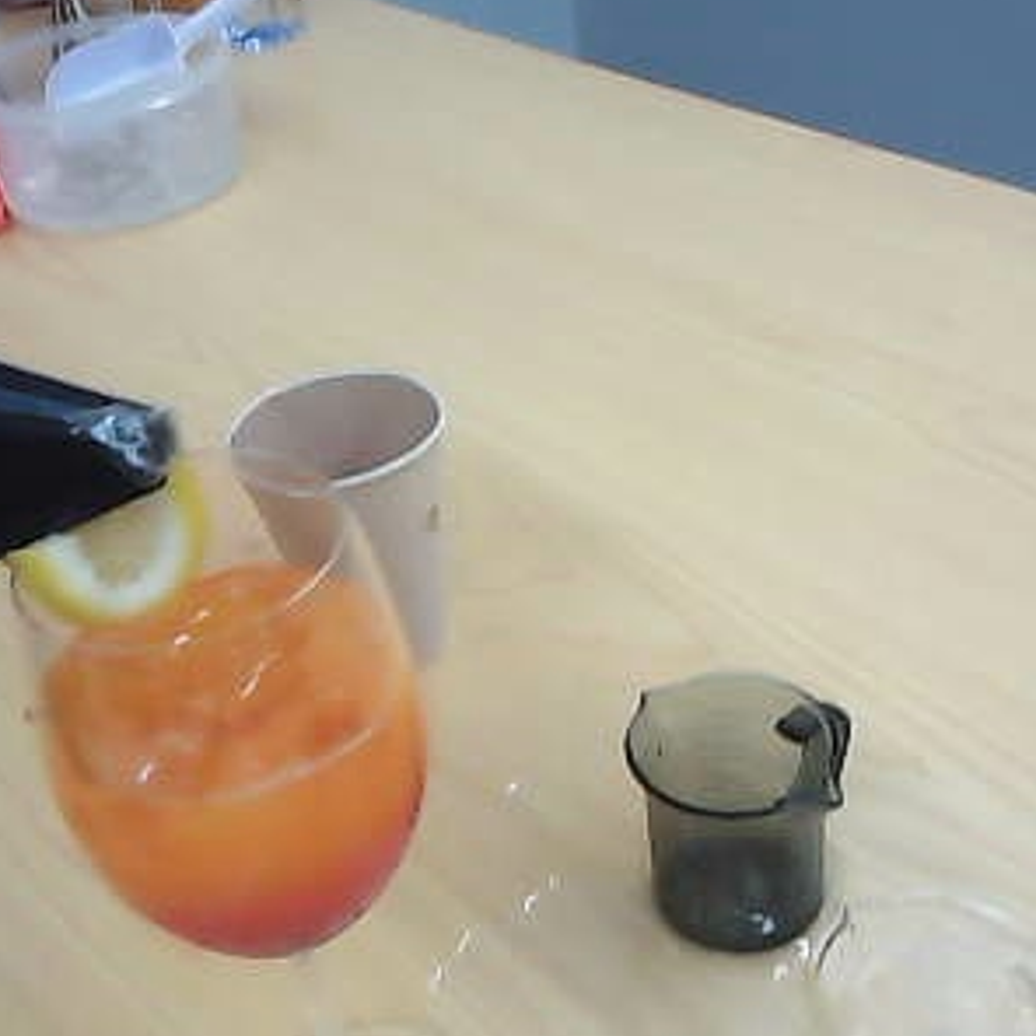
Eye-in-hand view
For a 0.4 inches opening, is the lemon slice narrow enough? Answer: no
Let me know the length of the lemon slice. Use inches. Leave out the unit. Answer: 1.4
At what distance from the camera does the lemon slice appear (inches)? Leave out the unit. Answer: 12.3
